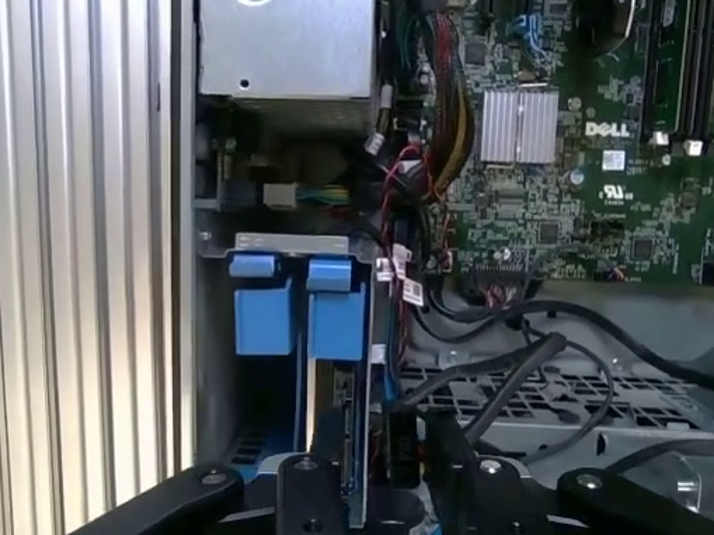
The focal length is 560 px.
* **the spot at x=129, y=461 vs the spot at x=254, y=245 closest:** the spot at x=254, y=245
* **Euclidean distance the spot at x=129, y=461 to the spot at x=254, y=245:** 10 inches
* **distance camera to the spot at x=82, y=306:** 15 inches
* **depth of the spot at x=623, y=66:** 13 inches
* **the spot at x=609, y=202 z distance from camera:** 14 inches
